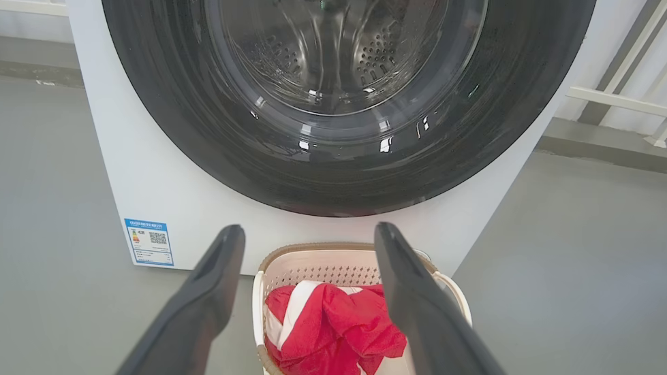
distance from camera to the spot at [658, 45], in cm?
128.5 cm
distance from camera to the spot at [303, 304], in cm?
44.6 cm
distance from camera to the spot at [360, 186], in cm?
48.1 cm
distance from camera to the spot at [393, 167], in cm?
47.4 cm
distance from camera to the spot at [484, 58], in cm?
42.4 cm
